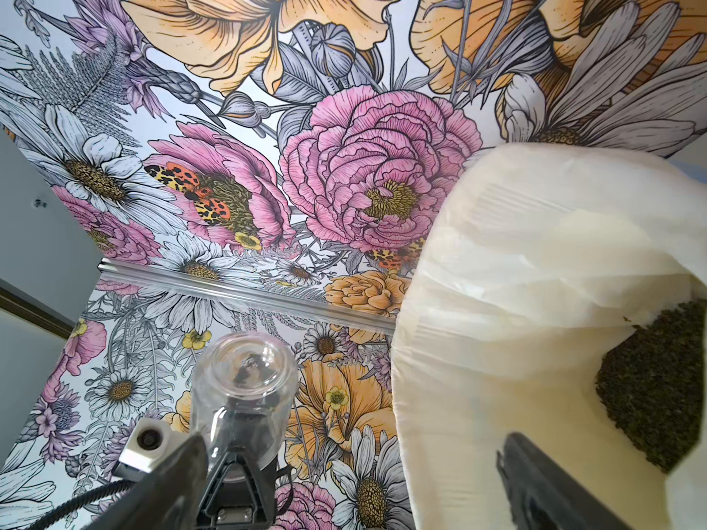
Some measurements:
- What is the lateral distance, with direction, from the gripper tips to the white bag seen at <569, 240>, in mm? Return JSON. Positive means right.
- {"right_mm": 195}
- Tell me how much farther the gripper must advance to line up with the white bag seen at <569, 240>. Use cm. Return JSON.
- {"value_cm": 19.5}
